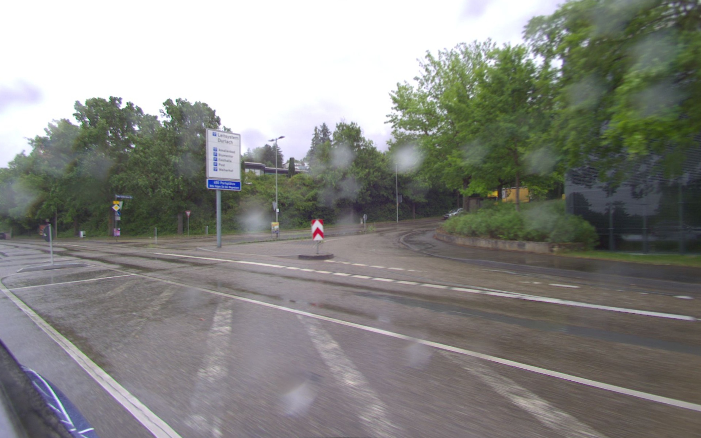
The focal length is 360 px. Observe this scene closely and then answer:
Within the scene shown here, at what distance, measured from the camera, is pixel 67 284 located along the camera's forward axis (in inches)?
370

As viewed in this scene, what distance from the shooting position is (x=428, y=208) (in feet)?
189

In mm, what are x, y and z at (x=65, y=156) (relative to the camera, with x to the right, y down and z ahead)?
(-35547, -7619, 46314)

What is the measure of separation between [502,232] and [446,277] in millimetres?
8317

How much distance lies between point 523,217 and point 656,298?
941 cm

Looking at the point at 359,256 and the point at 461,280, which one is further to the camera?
the point at 359,256

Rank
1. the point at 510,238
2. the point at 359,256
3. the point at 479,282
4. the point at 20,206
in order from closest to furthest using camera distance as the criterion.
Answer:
the point at 479,282 → the point at 359,256 → the point at 510,238 → the point at 20,206

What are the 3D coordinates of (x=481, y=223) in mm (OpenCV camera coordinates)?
(6430, 285, 17249)

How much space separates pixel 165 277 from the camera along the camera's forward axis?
1026 cm

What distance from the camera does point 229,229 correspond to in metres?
45.1

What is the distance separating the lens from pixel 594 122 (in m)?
11.2

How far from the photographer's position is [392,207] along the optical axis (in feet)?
176

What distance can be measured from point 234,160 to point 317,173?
1122 inches

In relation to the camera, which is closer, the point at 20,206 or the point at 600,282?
the point at 600,282

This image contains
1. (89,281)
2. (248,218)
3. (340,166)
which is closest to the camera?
(89,281)

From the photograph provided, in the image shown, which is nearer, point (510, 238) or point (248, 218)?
point (510, 238)

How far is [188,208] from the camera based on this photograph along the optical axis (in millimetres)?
47486

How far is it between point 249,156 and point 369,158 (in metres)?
32.0

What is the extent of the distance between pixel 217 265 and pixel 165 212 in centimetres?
3950

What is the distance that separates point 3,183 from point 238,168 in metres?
65.7

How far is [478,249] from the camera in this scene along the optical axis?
1707cm

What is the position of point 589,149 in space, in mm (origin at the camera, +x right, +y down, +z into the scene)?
(9000, -2454, 13416)

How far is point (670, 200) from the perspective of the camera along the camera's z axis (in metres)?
16.7
